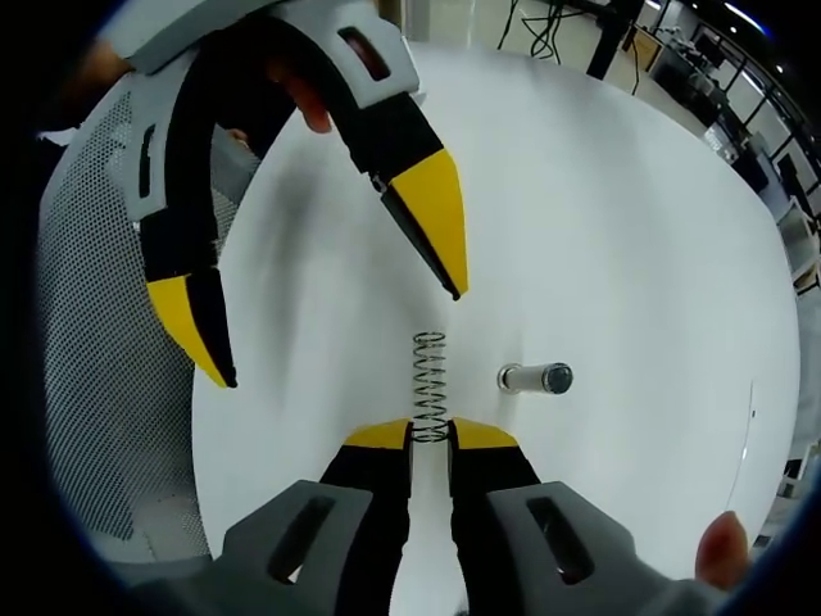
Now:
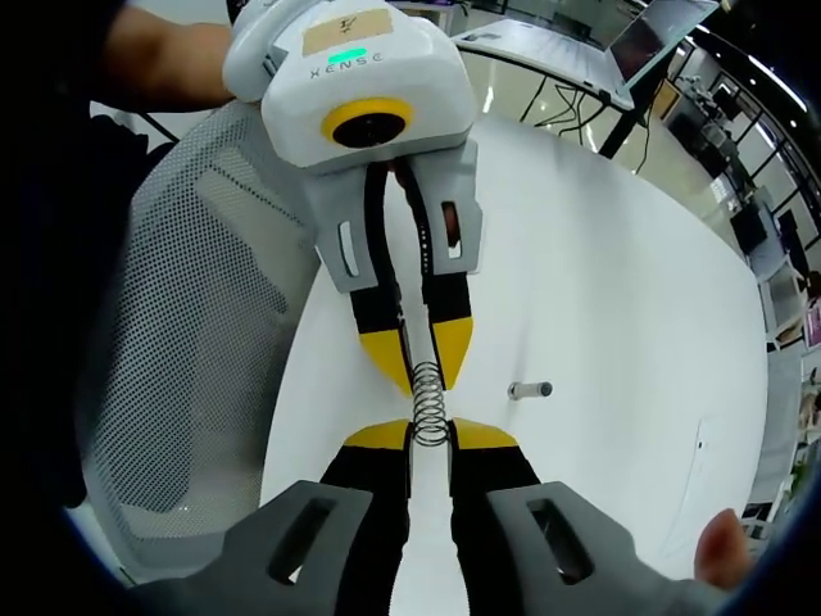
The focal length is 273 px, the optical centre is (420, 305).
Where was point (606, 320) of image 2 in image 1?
[636, 256]
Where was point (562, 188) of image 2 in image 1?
[545, 101]
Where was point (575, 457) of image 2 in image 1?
[612, 467]
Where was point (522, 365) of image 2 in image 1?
[519, 332]
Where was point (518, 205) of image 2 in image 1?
[488, 119]
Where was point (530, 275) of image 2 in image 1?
[515, 196]
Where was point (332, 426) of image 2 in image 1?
[245, 443]
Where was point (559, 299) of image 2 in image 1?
[566, 228]
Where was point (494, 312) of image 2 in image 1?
hidden
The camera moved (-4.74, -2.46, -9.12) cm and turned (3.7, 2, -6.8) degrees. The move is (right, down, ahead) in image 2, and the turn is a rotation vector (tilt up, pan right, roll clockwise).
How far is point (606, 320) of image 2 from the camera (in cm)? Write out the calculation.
Match in image 1: (636, 256)
Lens distortion: too large to triangulate
Estimated depth ≈ 25.8 cm
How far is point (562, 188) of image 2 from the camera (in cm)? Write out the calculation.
Match in image 1: (545, 101)
Lens distortion: too large to triangulate
Estimated depth ≈ 32.0 cm
